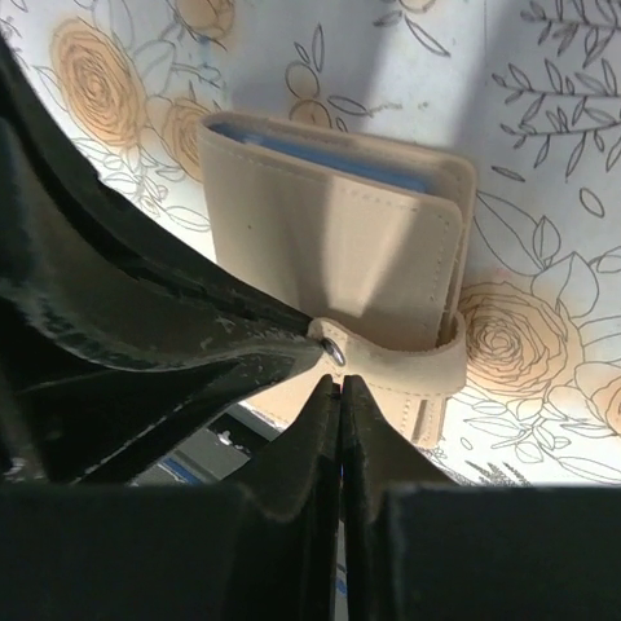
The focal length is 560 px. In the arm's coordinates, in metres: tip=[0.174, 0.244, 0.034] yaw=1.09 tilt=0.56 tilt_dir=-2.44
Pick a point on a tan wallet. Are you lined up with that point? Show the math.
Tan wallet: at (342, 242)
Spot straight below the gripper: (362, 361)
Error right in the picture ≈ -0.008 m
Error up in the picture ≈ 0.034 m
Picture right, in the arm's axes = (cos(yaw), sin(yaw)) = (cos(1.09), sin(1.09)) = (0.462, 0.887)
Picture up, in the arm's axes = (-sin(yaw), cos(yaw)) = (-0.887, 0.462)
Move = error right · picture right + error up · picture up = -0.008 · (0.462, 0.887) + 0.034 · (-0.887, 0.462) = (-0.034, 0.009) m
Target = tip + move = (0.174, 0.244) + (-0.034, 0.009) = (0.140, 0.253) m
Distance to move = √((-0.034)² + 0.009²) = 0.035 m
Lined up (within 0.02 m)? 0.035 ≥ 0.02, so no
